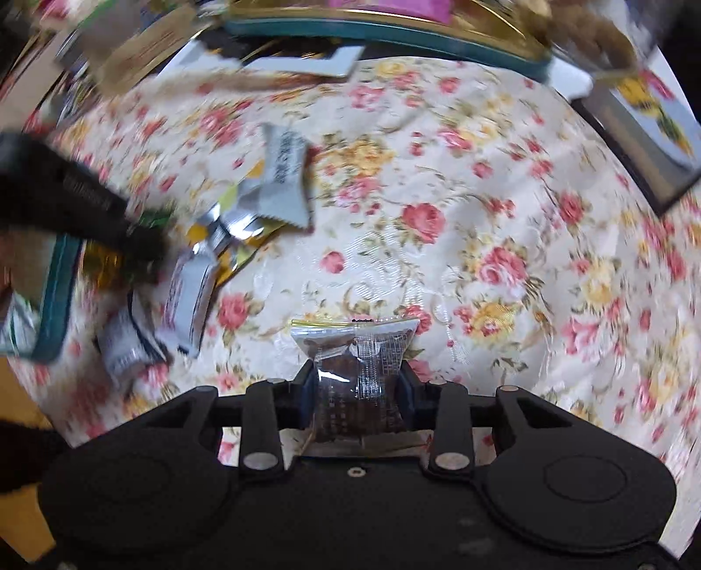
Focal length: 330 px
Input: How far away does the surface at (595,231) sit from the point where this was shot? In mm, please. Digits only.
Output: 176
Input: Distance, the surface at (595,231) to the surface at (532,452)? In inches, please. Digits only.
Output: 7.4
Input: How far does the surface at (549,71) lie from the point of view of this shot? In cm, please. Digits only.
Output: 22.0
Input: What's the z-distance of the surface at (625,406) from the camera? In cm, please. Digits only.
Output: 14.4
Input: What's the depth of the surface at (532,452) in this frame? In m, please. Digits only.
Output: 0.054
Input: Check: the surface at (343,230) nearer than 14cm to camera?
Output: no
